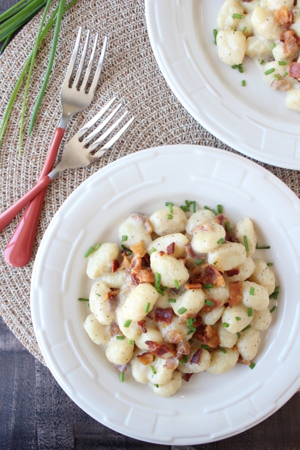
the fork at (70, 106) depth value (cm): 48.7
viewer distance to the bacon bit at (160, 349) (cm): 43.8
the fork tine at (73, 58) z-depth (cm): 48.0
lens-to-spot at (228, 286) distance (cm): 44.0
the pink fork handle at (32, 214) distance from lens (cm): 48.1
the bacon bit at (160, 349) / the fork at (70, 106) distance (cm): 20.8
